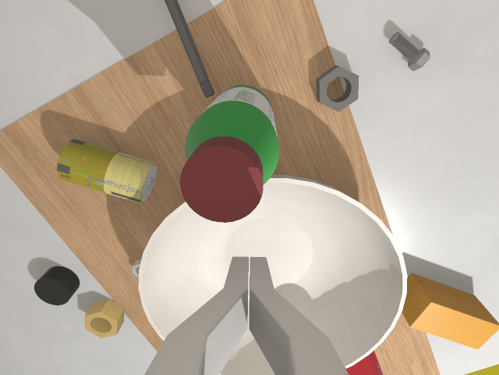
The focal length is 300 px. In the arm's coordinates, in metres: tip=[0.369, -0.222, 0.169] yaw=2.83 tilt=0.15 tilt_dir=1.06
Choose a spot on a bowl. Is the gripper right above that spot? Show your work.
Bowl: at (304, 261)
Where the gripper would land: (254, 193)
Offset right in the image ≈ 0.047 m
Offset up in the image ≈ -0.071 m
Image right, in the arm's axes = (cos(yaw), sin(yaw)) = (cos(2.83), sin(2.83)) = (-0.952, 0.307)
Image up, in the arm's axes = (-sin(yaw), cos(yaw)) = (-0.307, -0.952)
Move = offset right × image right + offset up × image up = 0.047 × (-0.952, 0.307) + (-0.071) × (-0.307, -0.952) = (-0.023, 0.082) m
New position = tip + move = (0.369, -0.222) + (-0.023, 0.082) = (0.346, -0.140) m
Length of the move = √((-0.023)² + 0.082²) = 0.085 m
Lined up (within 0.02 m)? 0.085 ≥ 0.02, so no
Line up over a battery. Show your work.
Battery: at (106, 170)
Where the gripper would land: (254, 193)
Offset right in the image ≈ -0.105 m
Offset up in the image ≈ 0.022 m
Image right, in the arm's axes = (cos(yaw), sin(yaw)) = (cos(2.83), sin(2.83)) = (-0.952, 0.307)
Image up, in the arm's axes = (-sin(yaw), cos(yaw)) = (-0.307, -0.952)
Move = offset right × image right + offset up × image up = -0.105 × (-0.952, 0.307) + 0.022 × (-0.307, -0.952) = (0.093, -0.053) m
New position = tip + move = (0.369, -0.222) + (0.093, -0.053) = (0.462, -0.275) m
Length of the move = √(0.093² + (-0.053)²) = 0.107 m
Lined up to begin with (within 0.02 m)? 0.107 ≥ 0.02, so no
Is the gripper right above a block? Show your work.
Block: at (447, 312)
Where the gripper would land: (254, 193)
Offset right in the image ≈ 0.163 m
Offset up in the image ≈ -0.093 m
Image right, in the arm's axes = (cos(yaw), sin(yaw)) = (cos(2.83), sin(2.83)) = (-0.952, 0.307)
Image up, in the arm's axes = (-sin(yaw), cos(yaw)) = (-0.307, -0.952)
Move = offset right × image right + offset up × image up = 0.163 × (-0.952, 0.307) + (-0.093) × (-0.307, -0.952) = (-0.127, 0.139) m
New position = tip + move = (0.369, -0.222) + (-0.127, 0.139) = (0.242, -0.083) m
Length of the move = √((-0.127)² + 0.139²) = 0.188 m
Lined up (within 0.02 m)? 0.188 ≥ 0.02, so no
